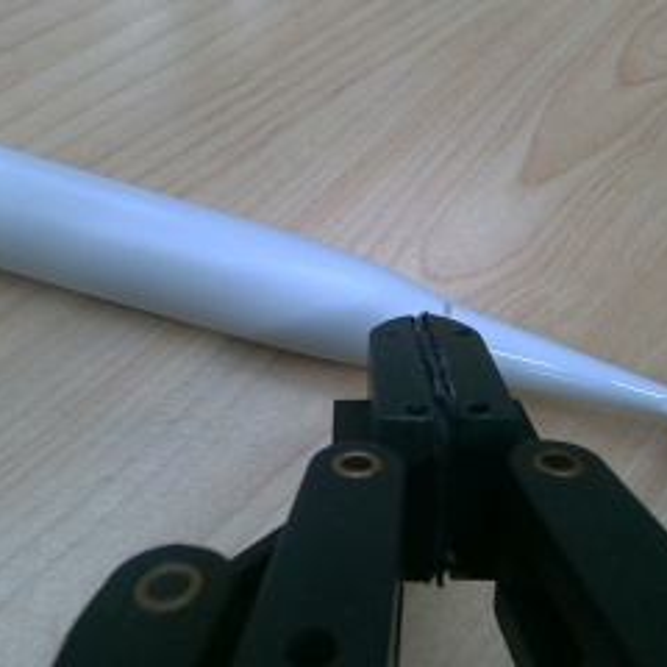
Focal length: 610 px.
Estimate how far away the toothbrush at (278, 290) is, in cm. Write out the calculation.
Physical size ≈ 2.4 cm
Endpoints: (263, 342), (295, 236)
Size in pixels = √((295 - 263)² + (342 - 236)²) = 111 px
Depth = focal length · physical size / size in pixels = 610 · 2.4 / 111 = 13.2 cm
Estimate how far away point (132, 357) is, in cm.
13.4
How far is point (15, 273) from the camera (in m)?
0.137
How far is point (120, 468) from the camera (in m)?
0.124
